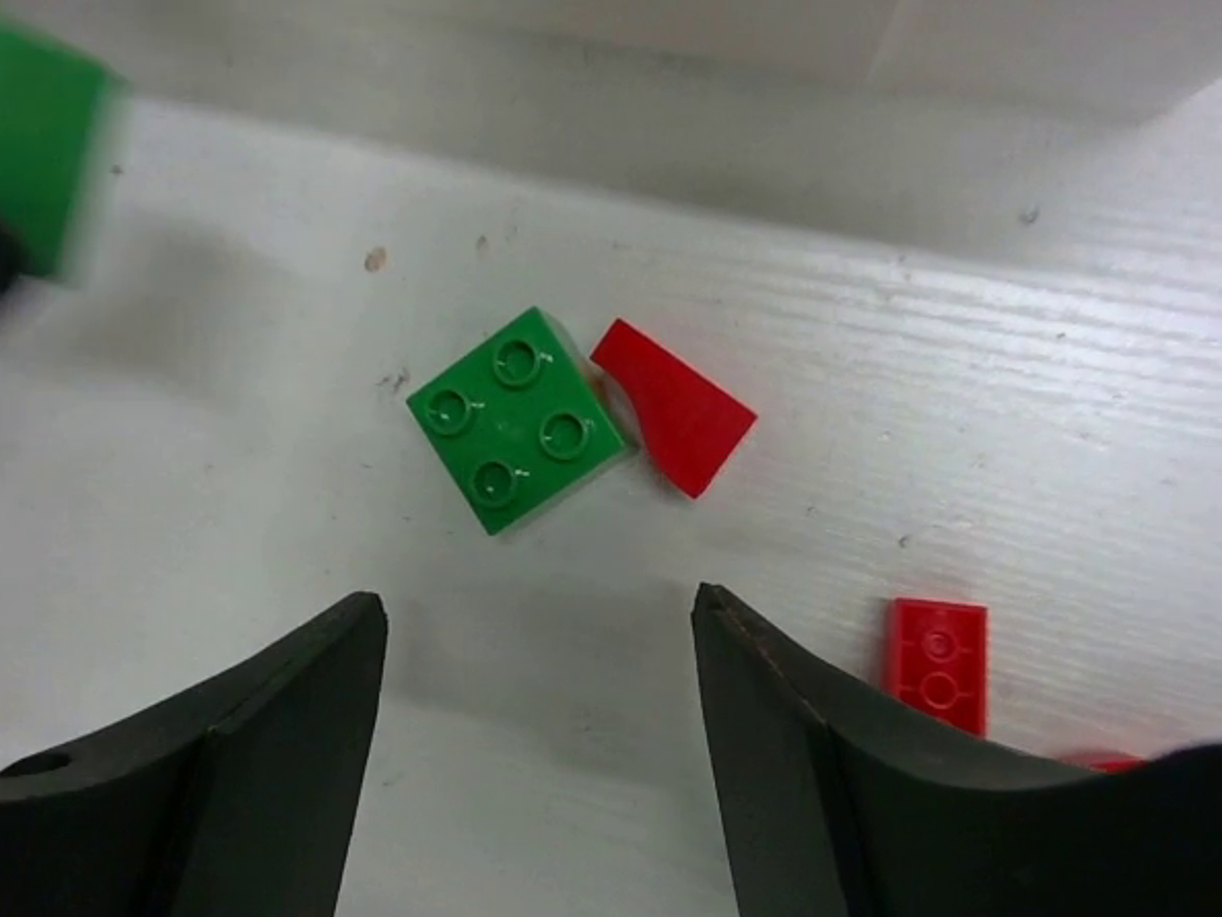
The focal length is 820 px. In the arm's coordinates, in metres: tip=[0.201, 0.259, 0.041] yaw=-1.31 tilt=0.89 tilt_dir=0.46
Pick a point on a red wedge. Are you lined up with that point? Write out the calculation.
Red wedge: at (676, 406)
Where the gripper would land if lowered straight down: (567, 591)
Gap right in the image ≈ 0.025 m
Gap up in the image ≈ 0.036 m
Image right, in the arm's axes = (cos(yaw), sin(yaw)) = (cos(-1.31), sin(-1.31)) = (0.258, -0.966)
Image up, in the arm's axes = (-sin(yaw), cos(yaw)) = (0.966, 0.258)
Move = gap right × image right + gap up × image up = 0.025 × (0.258, -0.966) + 0.036 × (0.966, 0.258) = (0.041, -0.015) m
Target = tip + move = (0.201, 0.259) + (0.041, -0.015) = (0.242, 0.244) m
Distance to move = √(0.041² + (-0.015)²) = 0.044 m
Lined up (within 0.02 m)? 0.044 ≥ 0.02, so no
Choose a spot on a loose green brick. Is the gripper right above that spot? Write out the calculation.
Loose green brick: at (516, 419)
Where the gripper would land if lowered straight down: (567, 591)
Gap right in the image ≈ -0.004 m
Gap up in the image ≈ 0.034 m
Image right, in the arm's axes = (cos(yaw), sin(yaw)) = (cos(-1.31), sin(-1.31)) = (0.258, -0.966)
Image up, in the arm's axes = (-sin(yaw), cos(yaw)) = (0.966, 0.258)
Move = gap right × image right + gap up × image up = -0.004 × (0.258, -0.966) + 0.034 × (0.966, 0.258) = (0.032, 0.013) m
Target = tip + move = (0.201, 0.259) + (0.032, 0.013) = (0.233, 0.272) m
Distance to move = √(0.032² + 0.013²) = 0.035 m
Lined up (within 0.02 m)? 0.035 ≥ 0.02, so no
